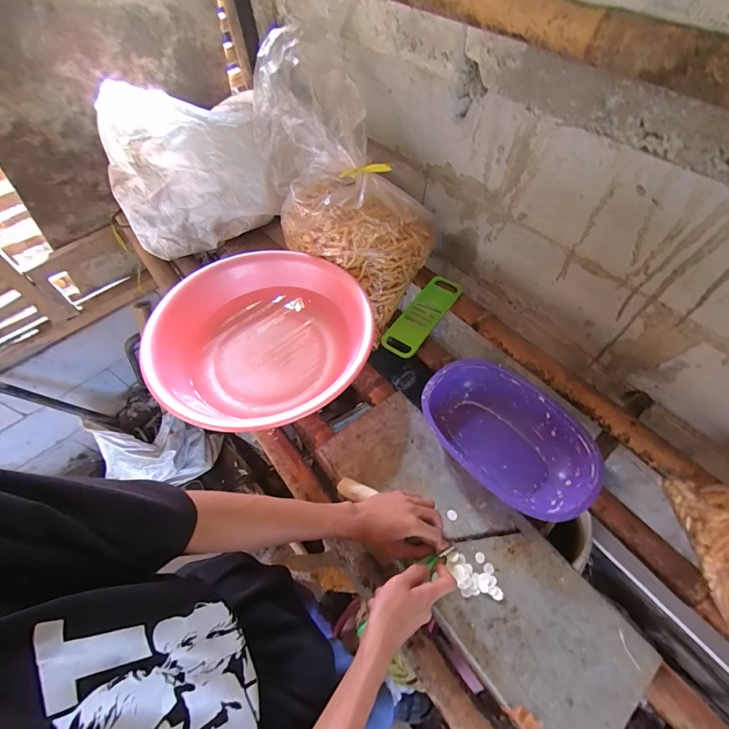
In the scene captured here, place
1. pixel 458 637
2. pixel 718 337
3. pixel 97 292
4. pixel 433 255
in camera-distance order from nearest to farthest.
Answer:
pixel 458 637, pixel 718 337, pixel 433 255, pixel 97 292

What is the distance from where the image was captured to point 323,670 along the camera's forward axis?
1.662ft

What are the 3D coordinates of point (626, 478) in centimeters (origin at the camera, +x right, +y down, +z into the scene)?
(66.9, 29.2, 91.4)

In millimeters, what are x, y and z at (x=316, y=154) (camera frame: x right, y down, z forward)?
(-109, -472, 805)

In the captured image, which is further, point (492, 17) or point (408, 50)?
point (408, 50)

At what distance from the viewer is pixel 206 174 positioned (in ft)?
2.709

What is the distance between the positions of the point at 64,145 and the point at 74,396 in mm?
835

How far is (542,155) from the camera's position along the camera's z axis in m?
0.645

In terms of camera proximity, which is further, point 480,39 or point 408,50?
point 408,50

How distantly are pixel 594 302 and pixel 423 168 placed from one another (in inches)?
19.68

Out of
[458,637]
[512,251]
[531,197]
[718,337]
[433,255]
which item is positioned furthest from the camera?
[433,255]

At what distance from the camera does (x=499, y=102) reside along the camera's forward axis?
656 millimetres

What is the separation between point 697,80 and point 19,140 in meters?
1.304

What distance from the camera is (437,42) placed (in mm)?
687

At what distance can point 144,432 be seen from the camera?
1386 millimetres

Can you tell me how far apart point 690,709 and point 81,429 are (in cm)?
162.7

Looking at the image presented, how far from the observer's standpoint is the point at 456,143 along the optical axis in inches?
30.71

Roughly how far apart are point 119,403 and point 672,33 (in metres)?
1.727

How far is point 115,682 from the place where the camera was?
0.245 metres

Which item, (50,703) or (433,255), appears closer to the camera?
(50,703)

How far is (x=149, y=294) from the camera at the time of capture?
1.277m

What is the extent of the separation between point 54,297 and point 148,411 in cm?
52.3

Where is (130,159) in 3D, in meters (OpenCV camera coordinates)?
(-0.502, -0.440, 0.770)
